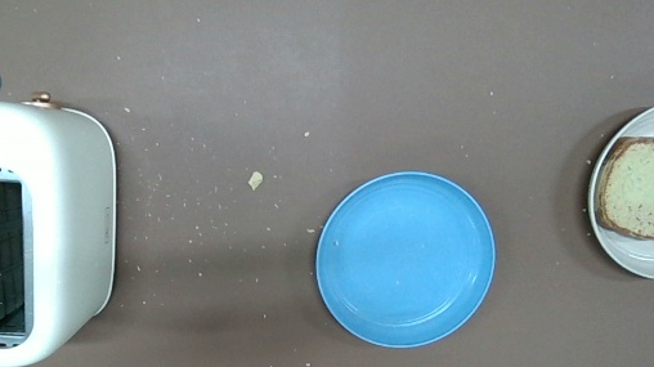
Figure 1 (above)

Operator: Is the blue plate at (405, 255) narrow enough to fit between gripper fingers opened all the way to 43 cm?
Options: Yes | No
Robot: Yes
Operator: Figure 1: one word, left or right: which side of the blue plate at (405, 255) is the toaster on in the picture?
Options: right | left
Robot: left
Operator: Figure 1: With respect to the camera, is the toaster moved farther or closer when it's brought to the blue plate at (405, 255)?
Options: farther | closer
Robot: farther
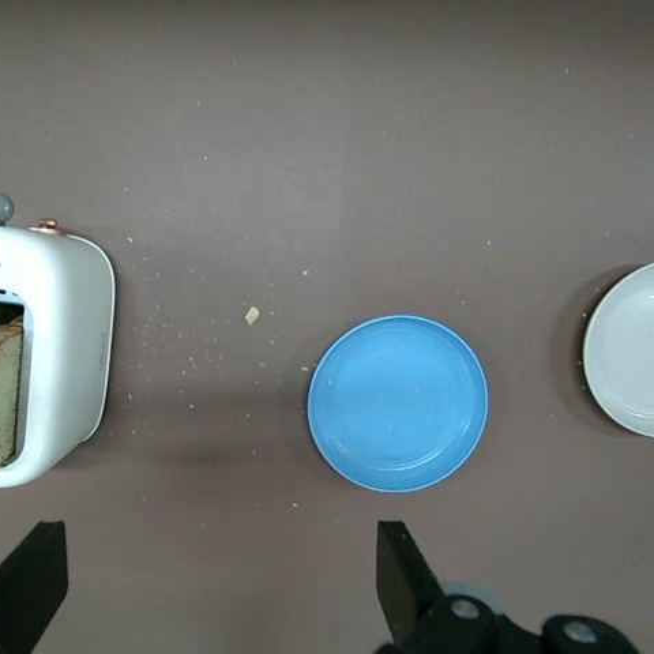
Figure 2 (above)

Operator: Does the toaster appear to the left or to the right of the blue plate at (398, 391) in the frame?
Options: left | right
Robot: left
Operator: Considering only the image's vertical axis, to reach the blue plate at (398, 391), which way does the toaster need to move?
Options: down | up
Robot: down
